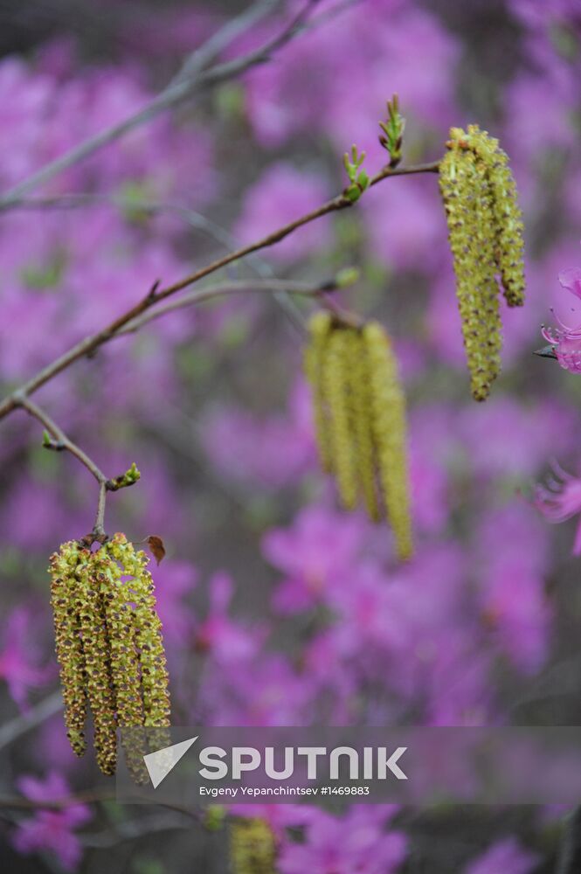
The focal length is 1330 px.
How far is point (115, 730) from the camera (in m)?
0.262
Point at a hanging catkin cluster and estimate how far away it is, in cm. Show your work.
Pixel: (481, 245)
Edge pixels: (473, 124), (487, 397)
Size in pixels = sqrt((487 - 473)^2 + (397 - 124)^2) = 273 px
Physical size: about 5.4 cm
Depth = focal length * physical size / size in pixels = 1330 * 5.4 / 273 = 26.3 cm
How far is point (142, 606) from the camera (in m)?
0.252
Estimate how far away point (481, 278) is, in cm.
26.4
